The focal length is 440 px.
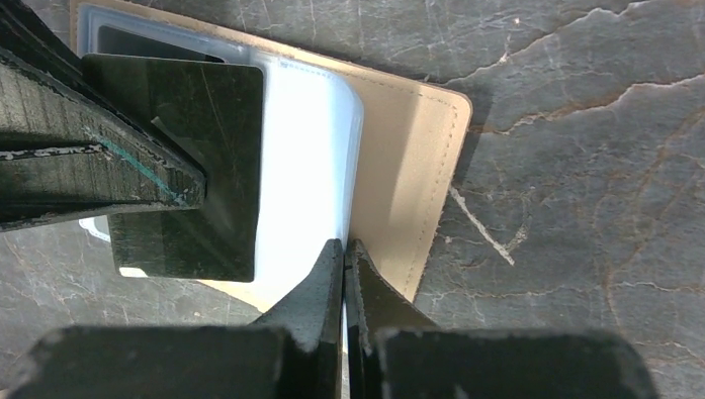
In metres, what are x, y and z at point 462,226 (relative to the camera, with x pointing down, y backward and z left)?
(0.009, -0.141, -0.035)

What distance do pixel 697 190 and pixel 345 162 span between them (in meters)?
0.099

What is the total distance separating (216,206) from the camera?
0.159 metres

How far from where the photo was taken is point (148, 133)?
13.9 centimetres

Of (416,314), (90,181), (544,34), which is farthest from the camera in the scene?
(90,181)

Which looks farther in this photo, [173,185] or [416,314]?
[173,185]

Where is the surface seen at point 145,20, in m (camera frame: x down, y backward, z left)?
(-0.066, -0.159, 0.076)

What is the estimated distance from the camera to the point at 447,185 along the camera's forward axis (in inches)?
5.40

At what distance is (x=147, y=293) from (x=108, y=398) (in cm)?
19.6

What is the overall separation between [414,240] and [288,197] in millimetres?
47

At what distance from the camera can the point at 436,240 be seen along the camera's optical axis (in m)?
0.145

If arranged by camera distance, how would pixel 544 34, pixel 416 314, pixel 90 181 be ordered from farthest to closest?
pixel 90 181, pixel 544 34, pixel 416 314

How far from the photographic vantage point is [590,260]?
129mm

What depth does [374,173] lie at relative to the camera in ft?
0.472

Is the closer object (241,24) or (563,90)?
(563,90)

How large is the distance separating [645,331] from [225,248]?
0.141 metres

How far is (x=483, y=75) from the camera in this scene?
0.126 metres

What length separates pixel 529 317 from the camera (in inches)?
5.53

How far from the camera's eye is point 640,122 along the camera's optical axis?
11.5 centimetres

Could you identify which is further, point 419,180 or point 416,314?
point 419,180

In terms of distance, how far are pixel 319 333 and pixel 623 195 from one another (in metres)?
0.097

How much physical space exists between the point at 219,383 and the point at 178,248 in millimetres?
142

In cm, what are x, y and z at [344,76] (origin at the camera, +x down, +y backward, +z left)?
(-3.9, -13.9, 0.3)
